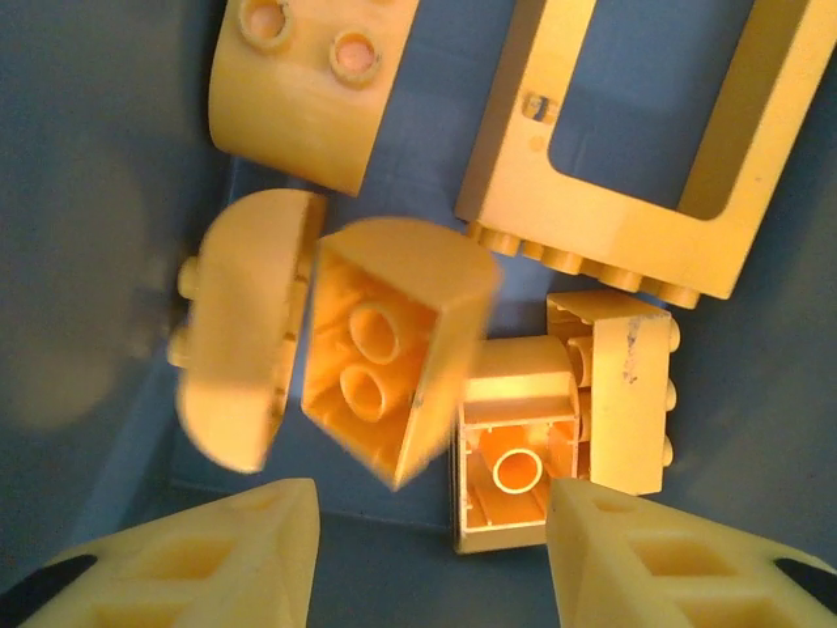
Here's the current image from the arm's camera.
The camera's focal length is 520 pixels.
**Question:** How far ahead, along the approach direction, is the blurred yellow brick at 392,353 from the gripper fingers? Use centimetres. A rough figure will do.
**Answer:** 2 centimetres more.

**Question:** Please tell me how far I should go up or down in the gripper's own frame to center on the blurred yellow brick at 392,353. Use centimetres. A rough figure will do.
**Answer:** Move 2 centimetres up.

